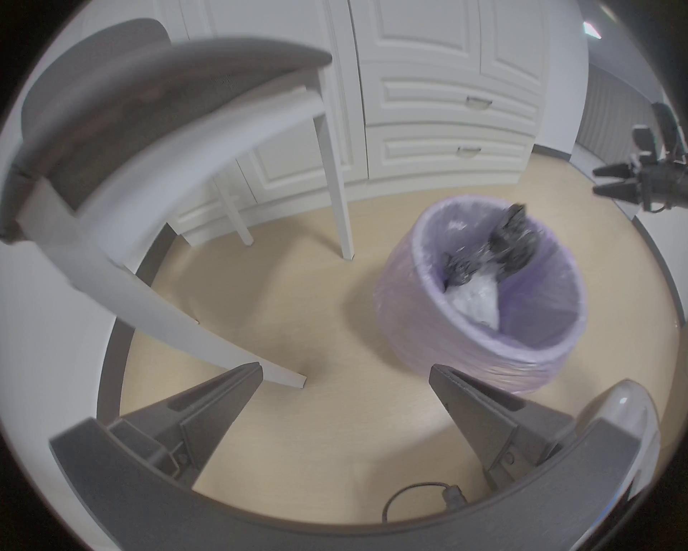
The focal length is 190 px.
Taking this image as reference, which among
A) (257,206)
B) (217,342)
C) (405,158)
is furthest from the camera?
(257,206)

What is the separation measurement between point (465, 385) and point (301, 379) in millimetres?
324

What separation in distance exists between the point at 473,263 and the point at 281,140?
0.57 meters

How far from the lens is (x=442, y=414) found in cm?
26.2

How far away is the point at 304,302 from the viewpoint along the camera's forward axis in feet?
1.47

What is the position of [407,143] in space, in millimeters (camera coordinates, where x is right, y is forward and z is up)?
(207, 506, 433)

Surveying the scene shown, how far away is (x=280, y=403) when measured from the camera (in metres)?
0.32

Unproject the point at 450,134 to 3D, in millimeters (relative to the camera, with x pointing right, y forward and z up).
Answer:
(365, 479, 482)

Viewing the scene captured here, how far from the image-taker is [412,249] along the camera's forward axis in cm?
18.6

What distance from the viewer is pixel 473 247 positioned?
245 millimetres

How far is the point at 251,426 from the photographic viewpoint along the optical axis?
0.29 metres

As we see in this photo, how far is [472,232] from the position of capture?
0.776 ft

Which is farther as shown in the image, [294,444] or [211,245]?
[211,245]

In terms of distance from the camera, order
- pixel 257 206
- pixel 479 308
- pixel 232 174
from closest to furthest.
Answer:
pixel 479 308, pixel 232 174, pixel 257 206

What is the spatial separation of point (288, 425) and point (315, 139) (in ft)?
2.34

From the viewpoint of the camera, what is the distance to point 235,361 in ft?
0.55

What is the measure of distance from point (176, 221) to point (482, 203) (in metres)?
0.93

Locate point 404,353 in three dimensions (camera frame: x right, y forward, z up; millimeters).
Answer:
(79, 223, -99)

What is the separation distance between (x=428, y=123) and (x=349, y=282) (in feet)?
1.84

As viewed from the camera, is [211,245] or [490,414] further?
[211,245]

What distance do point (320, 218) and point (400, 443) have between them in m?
0.66

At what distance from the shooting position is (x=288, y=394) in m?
0.32

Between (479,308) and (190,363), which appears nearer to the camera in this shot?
(479,308)
